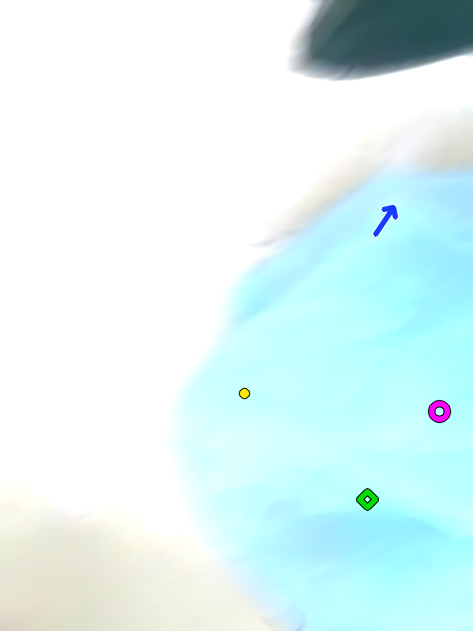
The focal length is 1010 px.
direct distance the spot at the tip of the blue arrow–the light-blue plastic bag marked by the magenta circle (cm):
6.1
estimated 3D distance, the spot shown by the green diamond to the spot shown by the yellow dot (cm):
4.7
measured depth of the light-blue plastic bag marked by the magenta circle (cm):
26.2
